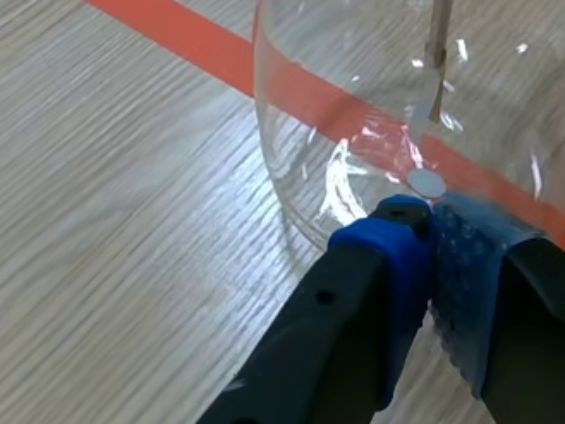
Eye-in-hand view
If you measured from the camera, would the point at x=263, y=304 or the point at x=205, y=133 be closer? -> The point at x=263, y=304.
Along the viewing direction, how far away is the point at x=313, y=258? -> Around 19.7 centimeters.
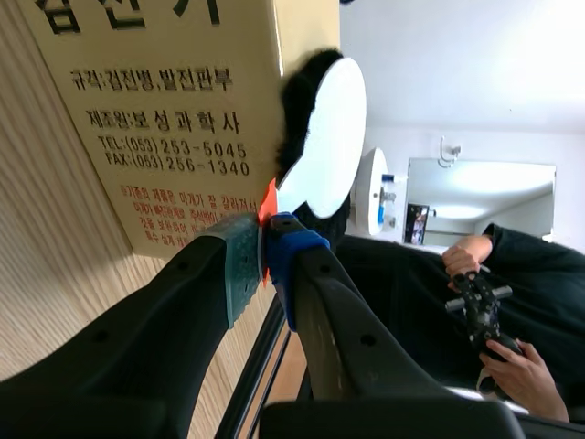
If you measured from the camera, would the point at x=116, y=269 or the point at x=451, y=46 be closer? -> The point at x=116, y=269.
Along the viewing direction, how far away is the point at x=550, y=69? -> Around 159.6 centimeters.
